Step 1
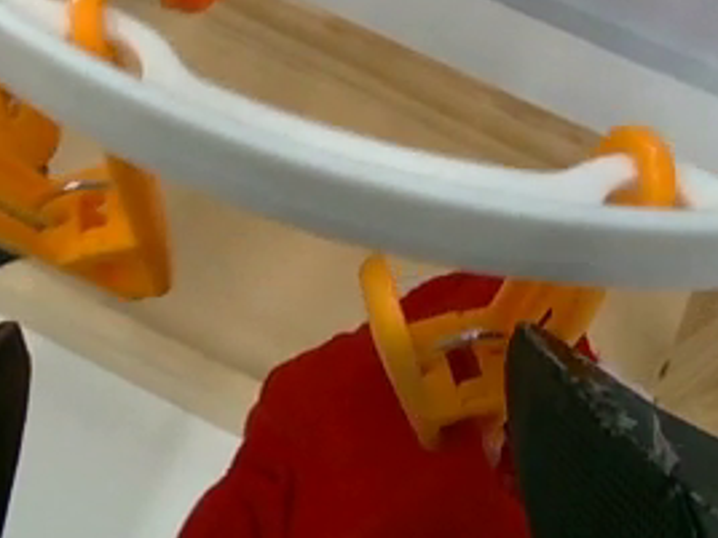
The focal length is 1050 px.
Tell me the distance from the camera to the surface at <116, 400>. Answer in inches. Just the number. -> 21.9
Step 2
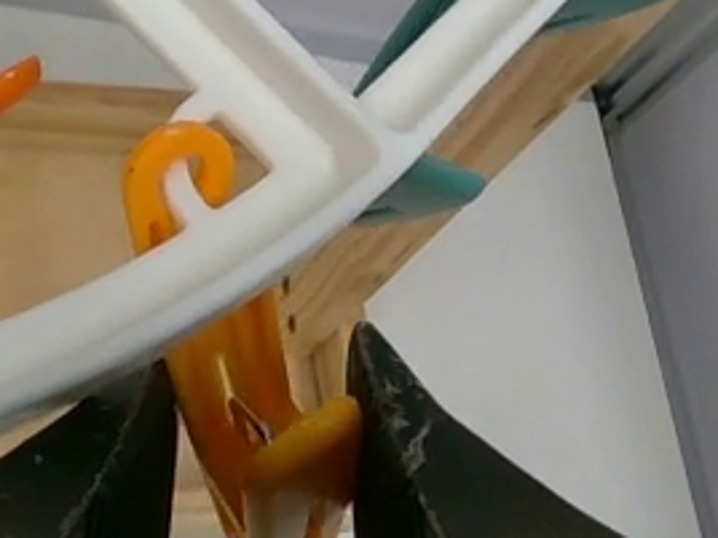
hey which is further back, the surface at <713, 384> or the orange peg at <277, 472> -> surface at <713, 384>
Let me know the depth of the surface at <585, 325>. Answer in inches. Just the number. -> 27.1
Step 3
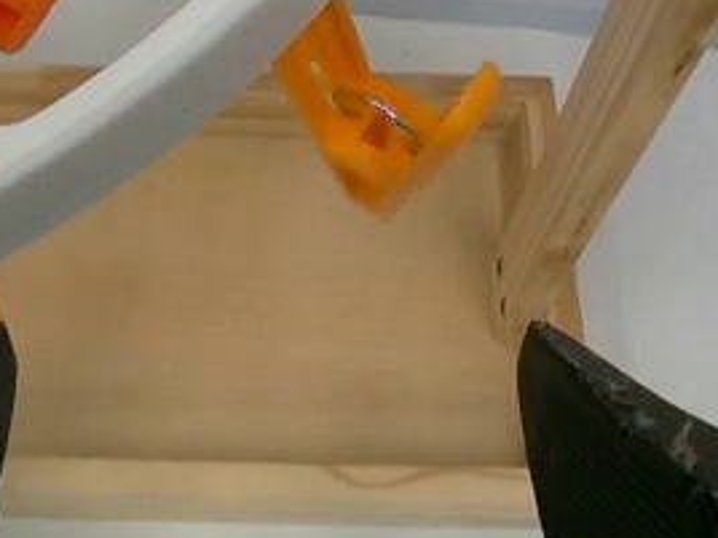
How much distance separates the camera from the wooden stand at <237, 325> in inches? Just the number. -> 22.1
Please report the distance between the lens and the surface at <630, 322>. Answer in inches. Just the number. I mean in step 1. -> 24.3
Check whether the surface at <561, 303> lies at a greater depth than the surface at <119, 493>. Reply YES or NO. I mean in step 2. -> YES
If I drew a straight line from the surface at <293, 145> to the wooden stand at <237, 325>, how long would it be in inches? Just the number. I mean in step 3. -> 4.6
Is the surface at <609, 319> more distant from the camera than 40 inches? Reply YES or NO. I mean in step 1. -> NO
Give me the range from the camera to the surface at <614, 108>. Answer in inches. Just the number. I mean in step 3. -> 14.8
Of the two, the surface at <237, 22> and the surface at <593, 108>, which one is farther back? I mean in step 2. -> surface at <593, 108>
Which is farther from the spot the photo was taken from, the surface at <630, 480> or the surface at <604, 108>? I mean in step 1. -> surface at <604, 108>
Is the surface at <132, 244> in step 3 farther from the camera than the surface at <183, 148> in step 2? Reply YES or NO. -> YES
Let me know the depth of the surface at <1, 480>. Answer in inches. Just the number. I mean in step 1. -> 5.2
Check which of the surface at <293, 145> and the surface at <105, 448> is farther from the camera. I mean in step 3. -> surface at <293, 145>
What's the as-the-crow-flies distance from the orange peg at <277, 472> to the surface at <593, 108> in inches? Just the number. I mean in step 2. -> 27.4
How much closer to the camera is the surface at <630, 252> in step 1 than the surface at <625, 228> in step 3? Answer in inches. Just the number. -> 19.5
